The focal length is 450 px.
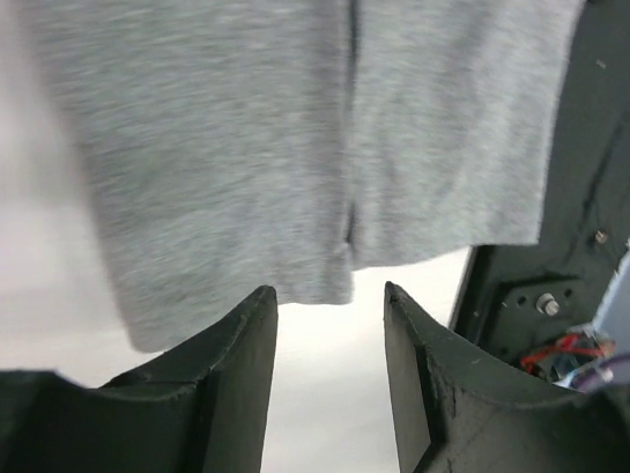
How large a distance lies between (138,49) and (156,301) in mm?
94

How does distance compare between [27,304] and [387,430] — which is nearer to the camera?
[27,304]

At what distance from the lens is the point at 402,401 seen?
108 millimetres

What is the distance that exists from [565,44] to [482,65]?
1.79 inches

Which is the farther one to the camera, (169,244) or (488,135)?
(488,135)

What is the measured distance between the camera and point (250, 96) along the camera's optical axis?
0.17 meters

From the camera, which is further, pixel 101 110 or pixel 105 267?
pixel 105 267

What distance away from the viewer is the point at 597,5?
0.682 feet

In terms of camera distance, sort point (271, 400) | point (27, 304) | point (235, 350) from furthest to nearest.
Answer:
point (271, 400)
point (27, 304)
point (235, 350)

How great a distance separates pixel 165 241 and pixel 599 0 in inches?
8.83

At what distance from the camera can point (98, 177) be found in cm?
16.1

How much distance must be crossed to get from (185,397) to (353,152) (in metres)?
0.14

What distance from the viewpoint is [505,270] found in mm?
268

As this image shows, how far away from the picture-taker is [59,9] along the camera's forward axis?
0.452ft

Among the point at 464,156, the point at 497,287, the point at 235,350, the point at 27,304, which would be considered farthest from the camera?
the point at 497,287

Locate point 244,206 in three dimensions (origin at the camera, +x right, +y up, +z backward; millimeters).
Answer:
(-29, 12, -188)

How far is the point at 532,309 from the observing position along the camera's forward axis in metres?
0.29

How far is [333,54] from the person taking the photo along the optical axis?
0.565 ft

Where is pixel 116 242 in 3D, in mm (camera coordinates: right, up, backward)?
(-74, -2, -169)

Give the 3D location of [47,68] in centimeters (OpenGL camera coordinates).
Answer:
(-8.4, 5.3, -14.3)

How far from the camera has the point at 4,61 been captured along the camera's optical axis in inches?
5.46

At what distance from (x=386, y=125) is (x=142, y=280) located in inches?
4.65

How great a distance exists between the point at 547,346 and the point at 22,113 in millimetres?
329
